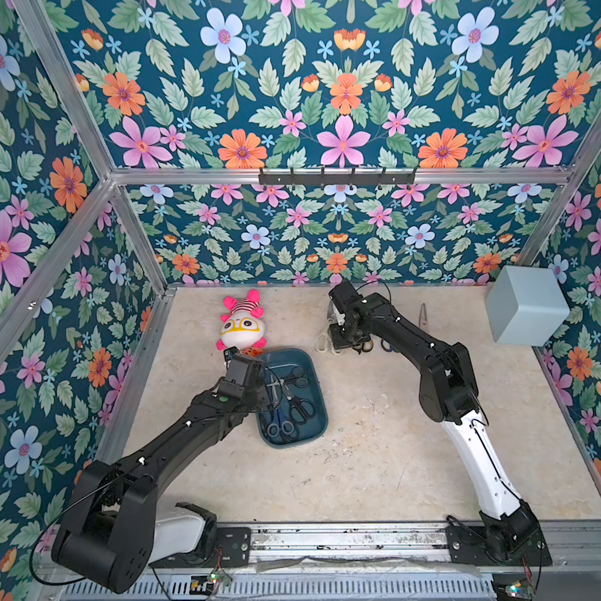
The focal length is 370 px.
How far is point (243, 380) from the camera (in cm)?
68.8
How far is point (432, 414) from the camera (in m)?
0.675
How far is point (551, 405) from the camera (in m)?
0.959
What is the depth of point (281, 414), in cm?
91.4
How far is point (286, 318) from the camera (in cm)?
115.1
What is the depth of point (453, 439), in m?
0.675
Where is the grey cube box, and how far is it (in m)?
(525, 305), 0.967 m
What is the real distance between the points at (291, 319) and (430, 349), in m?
0.559
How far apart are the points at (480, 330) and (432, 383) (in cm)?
57.8
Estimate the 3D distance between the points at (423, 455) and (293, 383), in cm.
36.4
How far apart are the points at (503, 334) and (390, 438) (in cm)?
44.4
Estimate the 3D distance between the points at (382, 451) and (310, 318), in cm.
45.1
